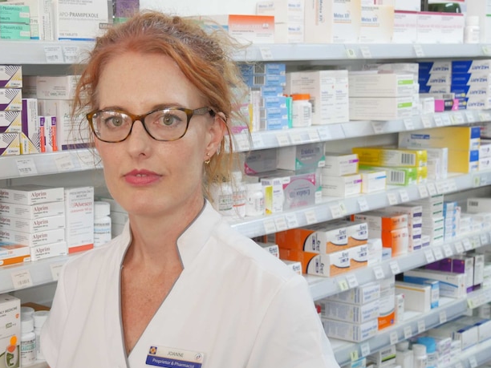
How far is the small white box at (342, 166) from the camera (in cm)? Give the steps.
Edges: (322, 167), (358, 166)
True span: about 17.6 cm
Apparent span = sqrt((358 - 322)^2 + (167 - 166)^2) = 36 px
Focal length: about 800 px
Depth = focal length * true span / apparent span = 800 * 17.6 / 36 = 391.1 cm
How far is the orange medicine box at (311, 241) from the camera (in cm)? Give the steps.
Edges: (275, 243), (347, 238)
True span: about 34.2 cm
Apparent span = sqrt((347 - 275)^2 + (243 - 238)^2) = 72 px
Depth = focal length * true span / apparent span = 800 * 34.2 / 72 = 380.0 cm
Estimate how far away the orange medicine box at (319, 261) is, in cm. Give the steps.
Edges: (280, 258), (349, 259)
True span: about 32.5 cm
Apparent span = sqrt((349 - 280)^2 + (259 - 258)^2) = 69 px
Depth = focal length * true span / apparent span = 800 * 32.5 / 69 = 376.8 cm
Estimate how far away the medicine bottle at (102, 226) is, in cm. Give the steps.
Edges: (101, 201), (101, 245)
True span: about 16.4 cm
Apparent span = 245 - 201 = 44 px
Depth = focal length * true span / apparent span = 800 * 16.4 / 44 = 298.2 cm
